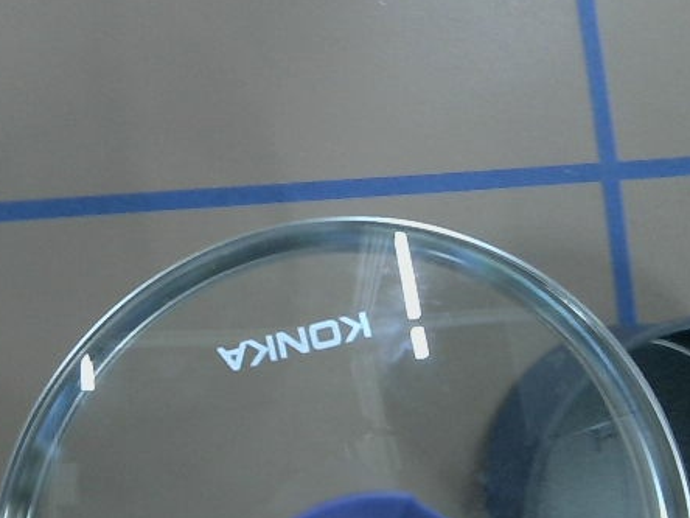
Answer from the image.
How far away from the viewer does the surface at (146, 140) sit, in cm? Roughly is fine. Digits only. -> 37
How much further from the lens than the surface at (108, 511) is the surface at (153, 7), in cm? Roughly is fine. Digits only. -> 14
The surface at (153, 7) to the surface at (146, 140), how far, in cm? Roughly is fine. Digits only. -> 7
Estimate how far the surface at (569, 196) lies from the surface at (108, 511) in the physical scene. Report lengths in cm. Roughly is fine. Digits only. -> 27
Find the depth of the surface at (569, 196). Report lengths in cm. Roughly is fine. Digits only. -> 39
